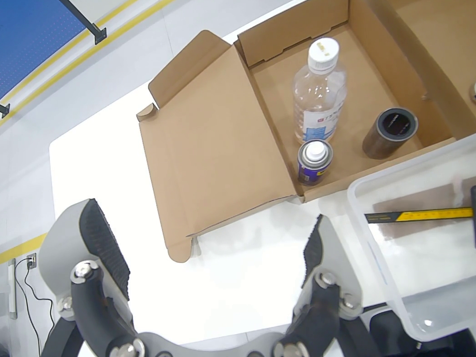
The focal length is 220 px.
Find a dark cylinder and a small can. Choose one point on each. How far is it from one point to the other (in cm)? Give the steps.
Dark cylinder: at (394, 126), depth ≈ 29.9 cm
Small can: at (315, 155), depth ≈ 28.0 cm
Offset in the image plane ≈ 13.5 cm
Depth offset = 29.9 - 28.0 = 1.9 cm
Total distance = √(offset in the image plane² + depth offset²) = √(13.5² + 1.9²) = 13.6 cm
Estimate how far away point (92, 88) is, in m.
1.809
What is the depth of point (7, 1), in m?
1.451
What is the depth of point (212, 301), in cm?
40.6
